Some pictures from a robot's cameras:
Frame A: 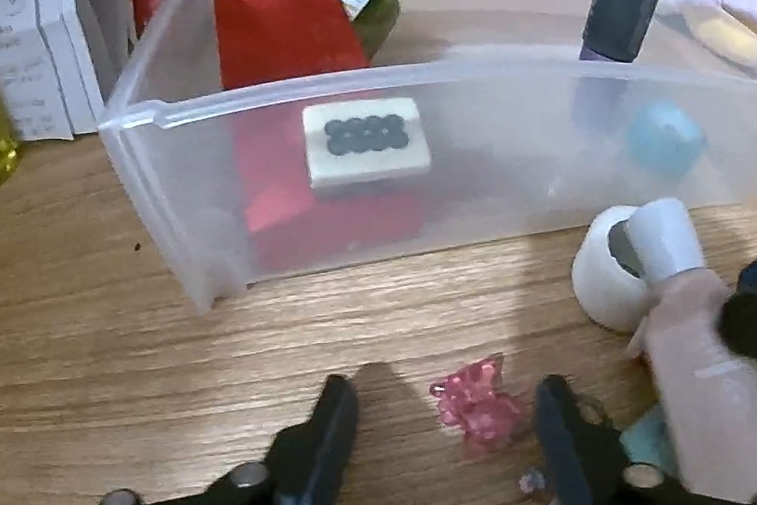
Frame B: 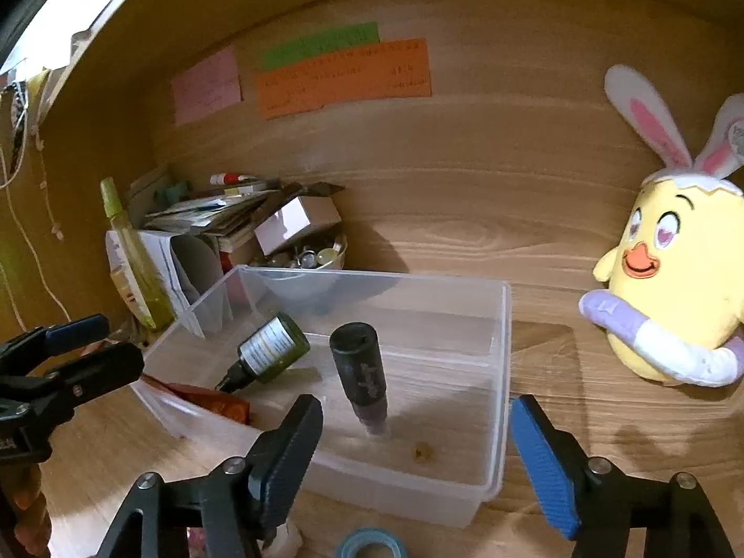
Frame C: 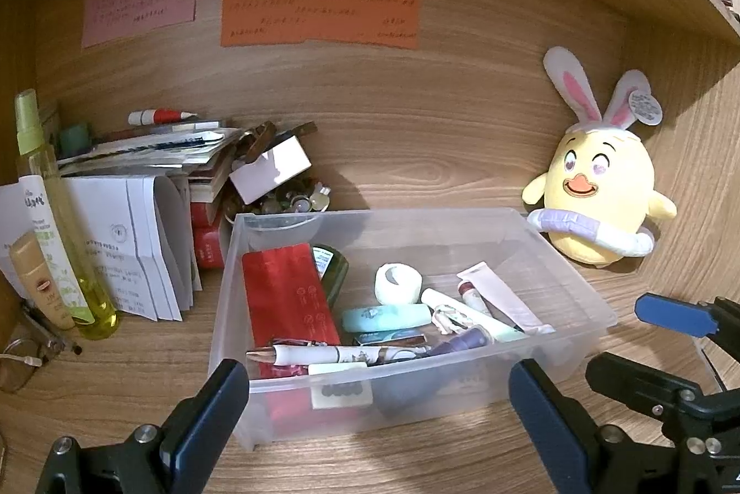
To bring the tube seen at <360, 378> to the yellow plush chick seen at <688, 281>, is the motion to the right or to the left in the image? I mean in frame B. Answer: Right.
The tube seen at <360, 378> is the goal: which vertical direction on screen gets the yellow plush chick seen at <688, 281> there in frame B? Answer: Down.
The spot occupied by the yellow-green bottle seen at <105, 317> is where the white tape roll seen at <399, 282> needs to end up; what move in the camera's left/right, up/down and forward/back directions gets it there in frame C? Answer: Left 26.2 cm, then down 3.1 cm, then back 7.5 cm.
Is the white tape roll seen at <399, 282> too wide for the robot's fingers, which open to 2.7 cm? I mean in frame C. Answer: Yes.
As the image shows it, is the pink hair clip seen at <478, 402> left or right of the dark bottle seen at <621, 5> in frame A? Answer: Left.
